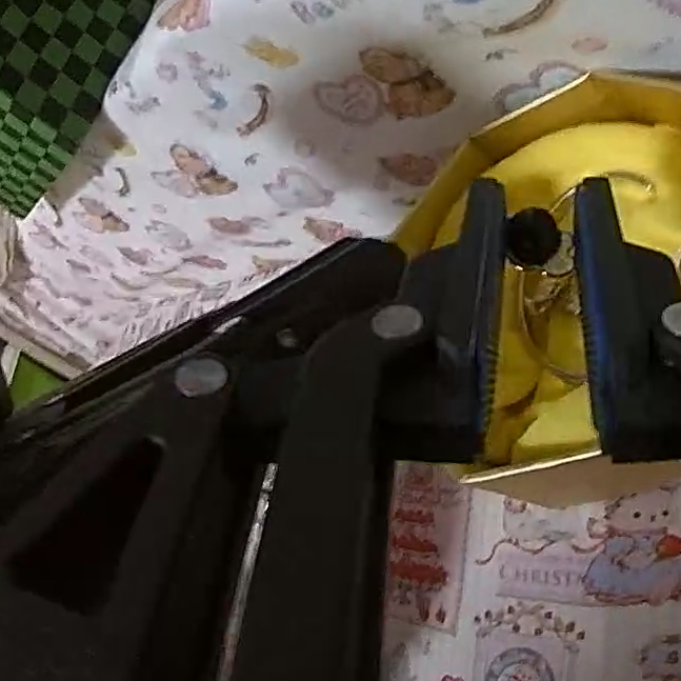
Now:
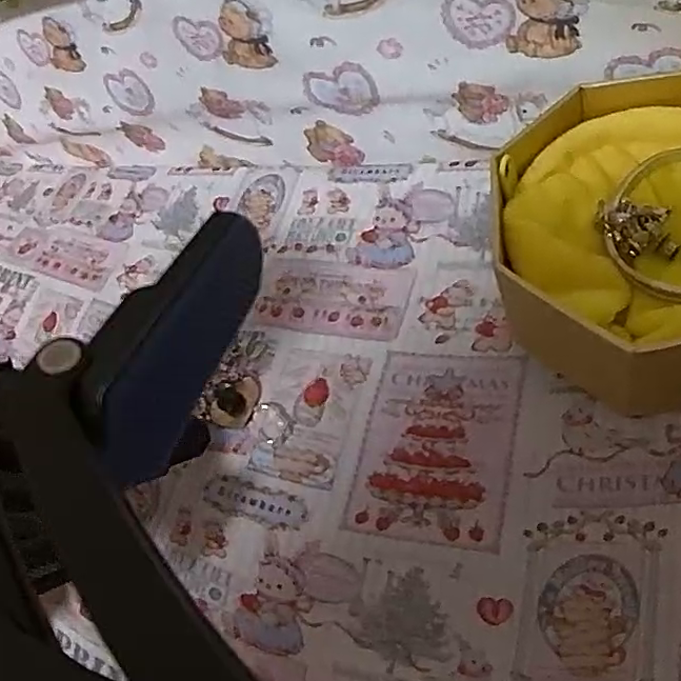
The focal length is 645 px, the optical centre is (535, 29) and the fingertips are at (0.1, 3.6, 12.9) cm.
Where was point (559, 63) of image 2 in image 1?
[449, 113]
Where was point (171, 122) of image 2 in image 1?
[212, 246]
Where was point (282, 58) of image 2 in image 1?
[238, 180]
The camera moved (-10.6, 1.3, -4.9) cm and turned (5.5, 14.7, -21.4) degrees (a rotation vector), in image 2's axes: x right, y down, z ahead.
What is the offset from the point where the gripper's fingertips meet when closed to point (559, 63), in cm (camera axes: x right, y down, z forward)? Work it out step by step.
Same point in image 1: (449, 113)
Lens distortion: small
Without the rotation = (449, 113) rotated by (-5.5, -14.7, 21.4) degrees = (231, 111)
Disparity in x = 231 − 559 = -328 px
Pixels from centre = 231 − 535 = -304 px
Depth = (focal length × move right − pixels from centre × move ahead) ÷ disparity = (645 × (-10.6) − (-304) × (-4.9)) ÷ (-328) = (-6837 − 1489.6) ÷ (-328) = -8326.6 ÷ (-328) = 25.4 cm
Right of the camera = (x − centre x) × depth ÷ focal length = (559 − 535) × 25.4 ÷ 645 = 0.9 cm
Down from the camera = (y − centre y) × depth ÷ focal length = (63 − 29) × 25.4 ÷ 645 = 1.3 cm
Offset = (right, down, depth) − fingertips = (0.9, 1.3, 25.4) − (0.1, 3.6, 12.9) = (0.8, -2.3, 12.5) cm
Between the fingers? no
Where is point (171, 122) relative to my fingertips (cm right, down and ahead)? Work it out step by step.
Same point in image 1: (212, 246)
Lens distortion: too large to triangulate
Depth ≈ 30.1 cm
Right of the camera ≈ -19.4 cm
Down from the camera ≈ 4.9 cm
Offset = (right, down, depth) − fingertips = (-19.4, 4.9, 30.1) − (0.1, 3.6, 12.9) = (-19.5, 1.3, 17.2) cm
Between the fingers? no
